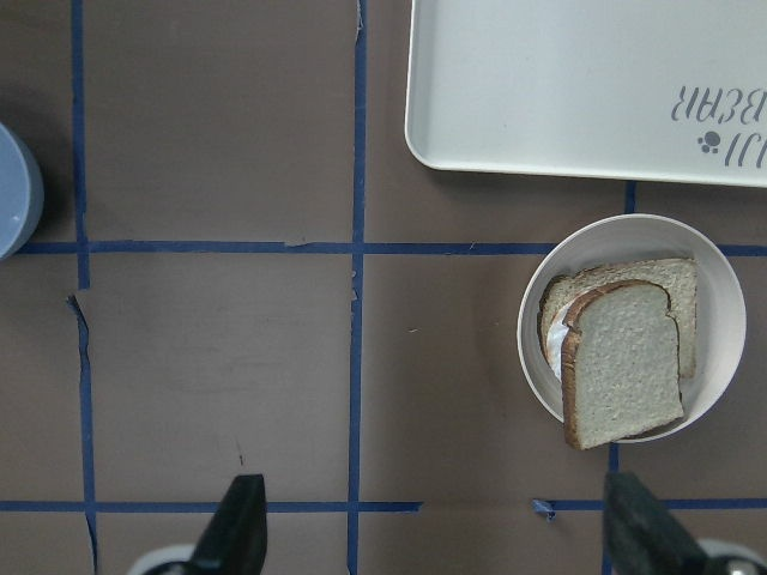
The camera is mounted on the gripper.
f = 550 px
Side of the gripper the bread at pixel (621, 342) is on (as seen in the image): right
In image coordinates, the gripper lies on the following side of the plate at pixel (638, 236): left.
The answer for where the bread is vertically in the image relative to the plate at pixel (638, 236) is down.
